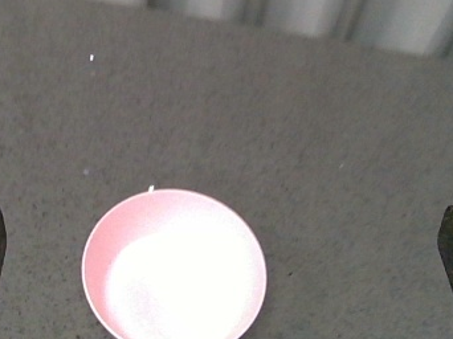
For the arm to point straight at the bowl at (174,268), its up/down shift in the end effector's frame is 0.235m down.
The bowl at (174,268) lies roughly 0.310m from the fingertips.
